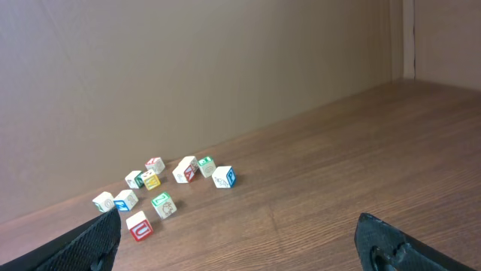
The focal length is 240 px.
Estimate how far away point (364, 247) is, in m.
0.088
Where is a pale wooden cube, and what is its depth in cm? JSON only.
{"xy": [162, 202], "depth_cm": 42.9}
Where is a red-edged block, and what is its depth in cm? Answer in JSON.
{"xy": [139, 226], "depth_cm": 39.6}
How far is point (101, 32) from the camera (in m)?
0.515
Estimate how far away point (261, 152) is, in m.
0.535
